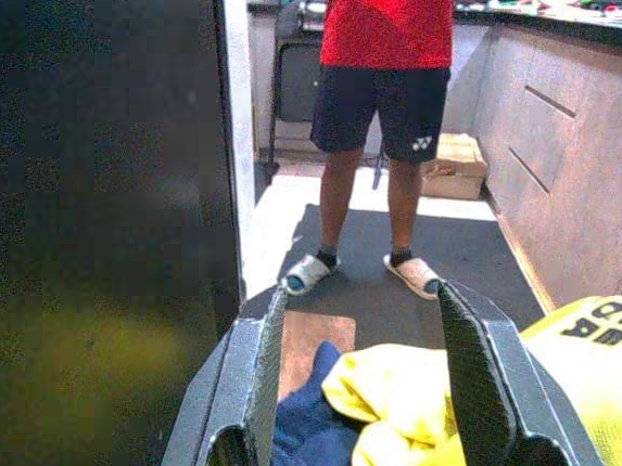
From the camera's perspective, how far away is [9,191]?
13.4 centimetres

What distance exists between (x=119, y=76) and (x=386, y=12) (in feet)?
3.150

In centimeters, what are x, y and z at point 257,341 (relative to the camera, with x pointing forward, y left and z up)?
(8.1, 1.0, -2.0)

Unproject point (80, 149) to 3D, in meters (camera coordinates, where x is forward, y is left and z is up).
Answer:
(0.174, 0.091, 0.033)

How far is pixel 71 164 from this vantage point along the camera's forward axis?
16.7 cm

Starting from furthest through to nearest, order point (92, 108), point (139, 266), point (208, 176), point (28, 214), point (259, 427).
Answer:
point (208, 176) → point (139, 266) → point (92, 108) → point (28, 214) → point (259, 427)

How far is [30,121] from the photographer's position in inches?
5.64

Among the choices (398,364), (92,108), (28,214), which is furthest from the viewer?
(398,364)

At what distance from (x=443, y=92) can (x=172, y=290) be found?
41.14 inches

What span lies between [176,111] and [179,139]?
0.018 m

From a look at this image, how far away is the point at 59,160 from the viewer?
0.525 ft

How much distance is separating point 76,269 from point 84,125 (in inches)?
2.27

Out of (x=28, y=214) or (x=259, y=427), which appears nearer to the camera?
(x=259, y=427)

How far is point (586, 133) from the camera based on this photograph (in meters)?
1.207

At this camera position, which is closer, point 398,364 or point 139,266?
point 139,266

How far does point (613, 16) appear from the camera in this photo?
3.914 ft

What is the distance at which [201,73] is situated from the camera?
12.84 inches

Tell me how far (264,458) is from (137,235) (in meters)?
0.174

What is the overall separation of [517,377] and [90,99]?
0.182 metres

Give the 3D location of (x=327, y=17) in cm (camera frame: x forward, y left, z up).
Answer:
(109.5, -3.9, 52.9)

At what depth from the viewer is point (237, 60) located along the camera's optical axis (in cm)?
109.0

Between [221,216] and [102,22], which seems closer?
[102,22]

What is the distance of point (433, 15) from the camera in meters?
1.033
